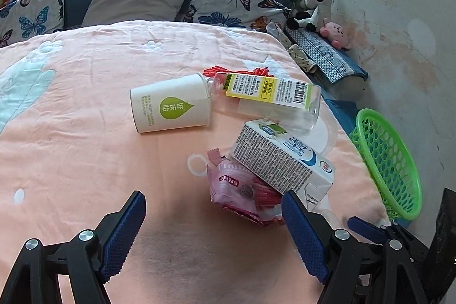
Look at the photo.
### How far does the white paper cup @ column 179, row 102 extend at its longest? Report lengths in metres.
around 0.08 metres

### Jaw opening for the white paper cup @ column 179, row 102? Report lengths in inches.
around 2 inches

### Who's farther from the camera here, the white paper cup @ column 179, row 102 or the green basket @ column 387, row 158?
the green basket

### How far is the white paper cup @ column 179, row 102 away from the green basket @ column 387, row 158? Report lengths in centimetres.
around 55 centimetres

